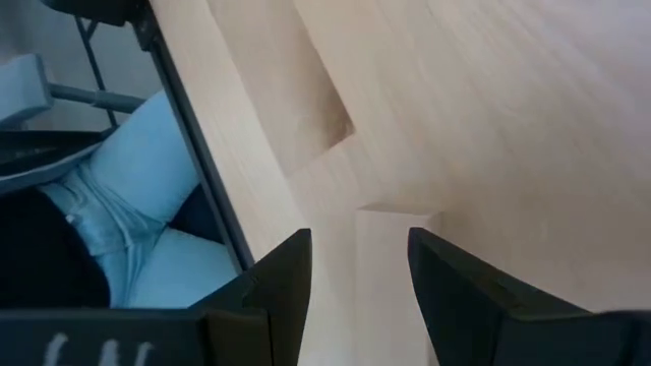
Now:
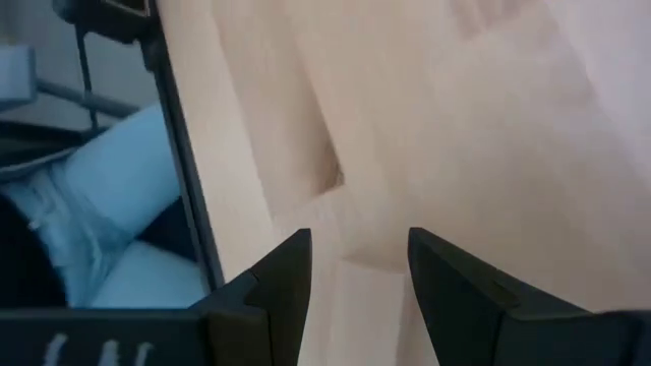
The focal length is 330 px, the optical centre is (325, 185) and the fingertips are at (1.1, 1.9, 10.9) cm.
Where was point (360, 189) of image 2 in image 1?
[371, 135]
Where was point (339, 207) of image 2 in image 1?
[351, 157]
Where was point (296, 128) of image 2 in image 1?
[298, 83]
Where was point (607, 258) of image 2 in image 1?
out of view
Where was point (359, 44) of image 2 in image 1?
out of view
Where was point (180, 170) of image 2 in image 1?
[194, 153]
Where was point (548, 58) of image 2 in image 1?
out of view
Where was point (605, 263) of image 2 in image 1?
out of view
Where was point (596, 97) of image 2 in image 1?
out of view
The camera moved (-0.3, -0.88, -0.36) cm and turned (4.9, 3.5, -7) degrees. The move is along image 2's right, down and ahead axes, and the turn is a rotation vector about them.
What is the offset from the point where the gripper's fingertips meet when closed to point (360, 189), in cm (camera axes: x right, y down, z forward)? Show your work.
Match in image 1: (371, 135)
Lens distortion: small
Without the rotation = (371, 135) rotated by (-4.9, -3.5, 7) degrees = (354, 168)
Parallax in y = 168 - 189 = -21 px
Pixels from centre = 168 - 185 = -17 px
Depth = (focal length × move down - pixels from centre × move ahead) / parallax = (330 × (-0.88) - (-17) × (-0.36)) / (-21) = (-290.4 - 6.12) / (-21) = -296.52 / (-21) = 14.1 cm
Right of the camera = (x - centre x) × depth / focal length = (360 - 325) × 14.1 / 330 = 1.5 cm
Down from the camera = (y - centre y) × depth / focal length = (189 - 185) × 14.1 / 330 = 0.2 cm
Offset = (right, down, depth) - fingertips = (1.5, 0.2, 14.1) - (1.1, 1.9, 10.9) = (0.4, -1.7, 3.2) cm
Between the fingers? no
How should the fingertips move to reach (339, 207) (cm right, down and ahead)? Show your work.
Match in image 1: (351, 157)
Lens distortion: small
Without the rotation = (351, 157) rotated by (-4.9, -3.5, 7) degrees = (332, 187)
Parallax in y = 187 - 207 = -20 px
Pixels from centre = 187 - 185 = 2 px
Depth = (focal length × move down - pixels from centre × move ahead) / parallax = (330 × (-0.88) - 2 × (-0.36)) / (-20) = (-290.4 - (-0.72)) / (-20) = -289.68 / (-20) = 14.5 cm
Right of the camera = (x - centre x) × depth / focal length = (339 - 325) × 14.5 / 330 = 0.6 cm
Down from the camera = (y - centre y) × depth / focal length = (207 - 185) × 14.5 / 330 = 1.0 cm
Offset = (right, down, depth) - fingertips = (0.6, 1.0, 14.5) - (1.1, 1.9, 10.9) = (-0.5, -0.9, 3.6) cm
Between the fingers? no
